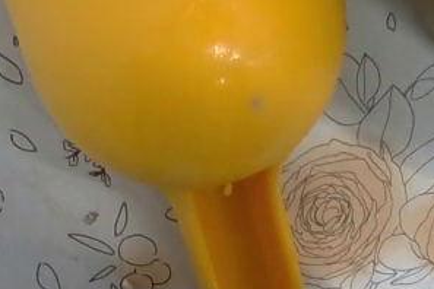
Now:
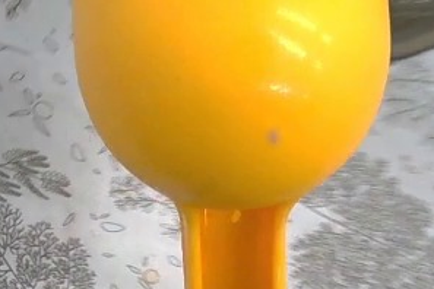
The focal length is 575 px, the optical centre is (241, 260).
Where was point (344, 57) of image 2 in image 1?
moved
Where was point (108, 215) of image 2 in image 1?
out of view
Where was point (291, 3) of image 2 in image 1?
moved
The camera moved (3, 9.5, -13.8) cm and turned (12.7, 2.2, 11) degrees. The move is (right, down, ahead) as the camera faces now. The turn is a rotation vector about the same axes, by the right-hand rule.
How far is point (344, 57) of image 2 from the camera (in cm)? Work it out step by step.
In image 1: it moved, so can't triangulate
Depth ≈ 9.2 cm
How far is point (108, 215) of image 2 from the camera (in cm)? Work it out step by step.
In image 1: out of view, so can't triangulate
Depth ≈ 28.1 cm
